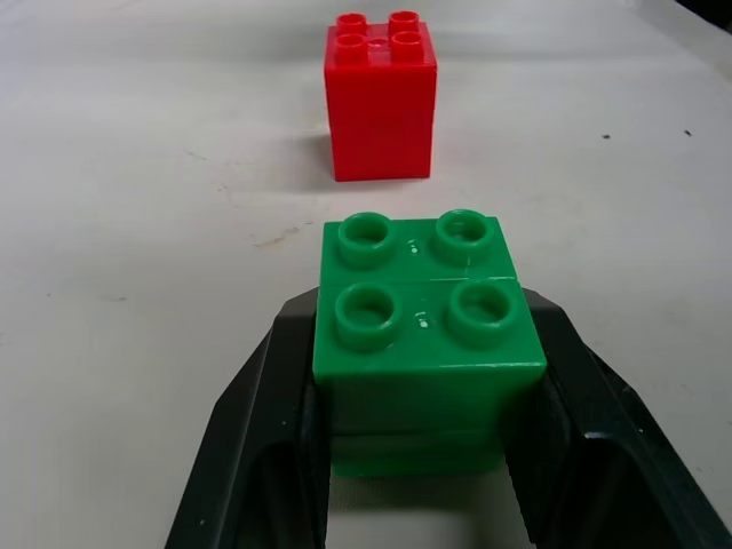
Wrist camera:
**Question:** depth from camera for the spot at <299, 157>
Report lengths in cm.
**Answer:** ~17.9 centimetres.

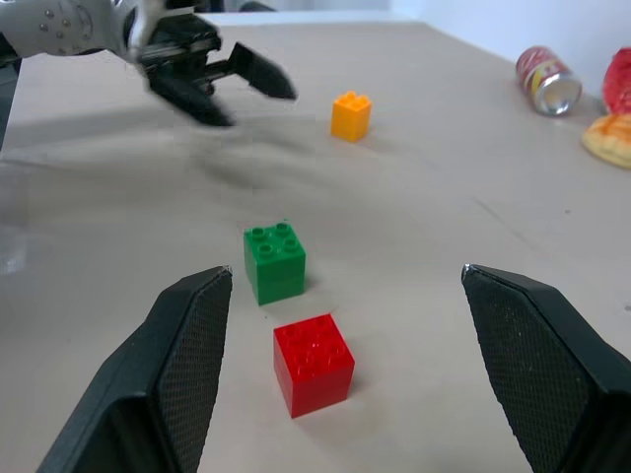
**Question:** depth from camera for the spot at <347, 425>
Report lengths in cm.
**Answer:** ~19.7 centimetres.

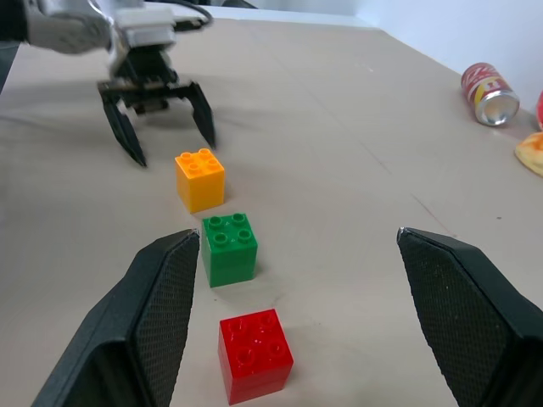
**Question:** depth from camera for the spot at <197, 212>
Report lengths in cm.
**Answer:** ~28.6 centimetres.

